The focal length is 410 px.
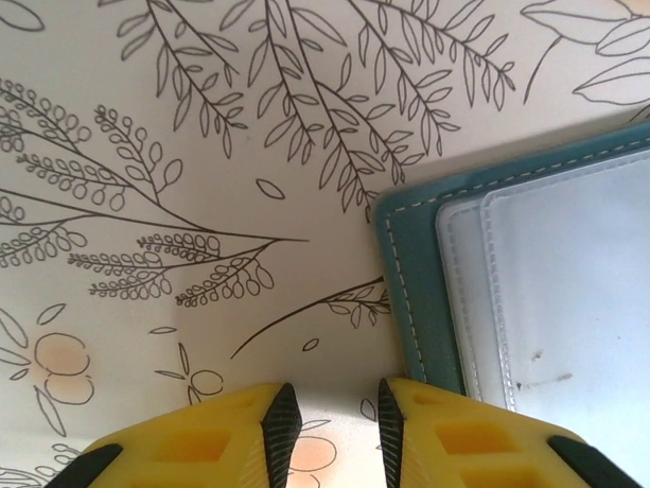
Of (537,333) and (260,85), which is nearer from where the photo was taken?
(260,85)

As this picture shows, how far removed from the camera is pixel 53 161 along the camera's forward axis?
71 mm

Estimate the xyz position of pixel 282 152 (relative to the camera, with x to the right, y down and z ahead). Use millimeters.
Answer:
(-8, -16, 74)

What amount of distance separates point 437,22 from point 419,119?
16 mm

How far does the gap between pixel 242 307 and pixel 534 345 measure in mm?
65

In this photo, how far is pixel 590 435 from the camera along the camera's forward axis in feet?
0.33

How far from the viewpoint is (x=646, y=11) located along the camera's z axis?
7.1 cm

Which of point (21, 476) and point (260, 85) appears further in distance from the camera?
point (21, 476)

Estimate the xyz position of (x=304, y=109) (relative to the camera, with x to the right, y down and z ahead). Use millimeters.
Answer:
(-3, -23, 72)

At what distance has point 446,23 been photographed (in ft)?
0.23

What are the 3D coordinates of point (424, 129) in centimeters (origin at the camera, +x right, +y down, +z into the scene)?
(1.8, -2.1, 7.5)

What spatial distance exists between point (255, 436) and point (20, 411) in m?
0.06

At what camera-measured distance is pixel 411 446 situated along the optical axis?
64mm

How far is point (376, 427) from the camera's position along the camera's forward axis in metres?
0.10

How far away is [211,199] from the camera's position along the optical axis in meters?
0.08

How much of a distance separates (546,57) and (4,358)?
11.8 centimetres

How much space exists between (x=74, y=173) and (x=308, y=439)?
0.243 ft

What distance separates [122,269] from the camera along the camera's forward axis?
0.258 feet

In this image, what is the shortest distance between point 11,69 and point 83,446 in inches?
3.04

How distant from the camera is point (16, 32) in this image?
0.212 ft

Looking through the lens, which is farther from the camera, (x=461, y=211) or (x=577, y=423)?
(x=577, y=423)
